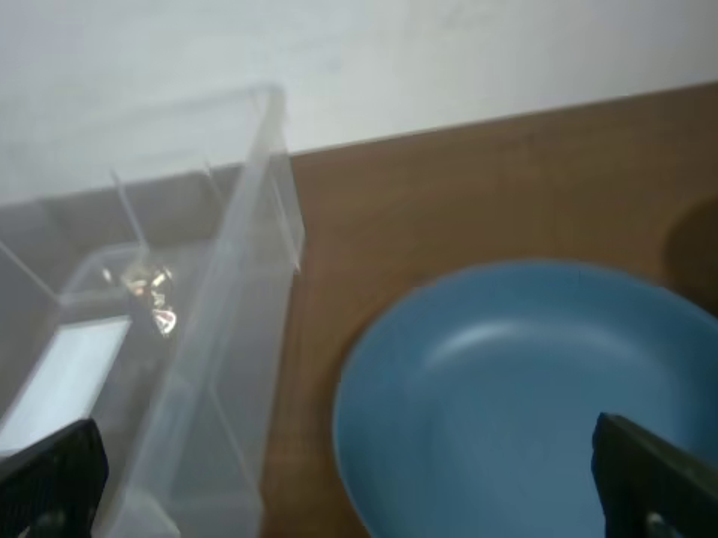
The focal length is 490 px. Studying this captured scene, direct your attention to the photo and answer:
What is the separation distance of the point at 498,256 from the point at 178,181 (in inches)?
11.91

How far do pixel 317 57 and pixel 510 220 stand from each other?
301 millimetres

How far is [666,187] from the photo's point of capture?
413 millimetres

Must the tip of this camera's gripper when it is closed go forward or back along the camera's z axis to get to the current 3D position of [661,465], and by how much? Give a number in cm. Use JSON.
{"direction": "back", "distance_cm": 2.1}

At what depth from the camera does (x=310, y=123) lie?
604 millimetres

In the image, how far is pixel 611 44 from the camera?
1.768 ft

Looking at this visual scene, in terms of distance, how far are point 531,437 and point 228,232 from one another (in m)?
0.20

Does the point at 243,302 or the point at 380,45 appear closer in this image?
the point at 243,302

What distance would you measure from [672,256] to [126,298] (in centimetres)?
45.0

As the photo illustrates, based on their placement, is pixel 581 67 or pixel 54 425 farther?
pixel 581 67

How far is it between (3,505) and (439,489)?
232 mm

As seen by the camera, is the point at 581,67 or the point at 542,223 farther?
the point at 581,67

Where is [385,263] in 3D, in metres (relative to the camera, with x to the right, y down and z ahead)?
(0.021, -0.004, 0.409)

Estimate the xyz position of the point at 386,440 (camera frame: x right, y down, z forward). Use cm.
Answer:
(1.5, 9.6, 27.4)

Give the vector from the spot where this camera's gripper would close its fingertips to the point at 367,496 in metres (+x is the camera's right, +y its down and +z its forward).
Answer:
(0.008, 0.077, 0.142)

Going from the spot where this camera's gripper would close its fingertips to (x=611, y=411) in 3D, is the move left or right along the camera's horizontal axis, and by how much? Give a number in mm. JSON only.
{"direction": "right", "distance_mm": 146}

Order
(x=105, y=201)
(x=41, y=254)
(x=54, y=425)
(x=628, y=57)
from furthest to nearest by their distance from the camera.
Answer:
(x=628, y=57)
(x=105, y=201)
(x=41, y=254)
(x=54, y=425)

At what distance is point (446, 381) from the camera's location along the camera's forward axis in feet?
1.02

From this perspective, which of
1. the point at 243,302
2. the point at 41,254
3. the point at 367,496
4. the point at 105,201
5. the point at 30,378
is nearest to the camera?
the point at 367,496

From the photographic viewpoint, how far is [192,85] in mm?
578

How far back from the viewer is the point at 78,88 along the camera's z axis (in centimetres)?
58.1

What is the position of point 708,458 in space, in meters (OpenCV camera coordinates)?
(0.169, 0.092, 0.241)

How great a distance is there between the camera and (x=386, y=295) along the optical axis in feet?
1.25

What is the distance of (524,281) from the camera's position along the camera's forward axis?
313mm

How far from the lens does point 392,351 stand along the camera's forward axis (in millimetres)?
301

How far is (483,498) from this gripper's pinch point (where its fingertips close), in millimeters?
194

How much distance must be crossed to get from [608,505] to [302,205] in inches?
17.49
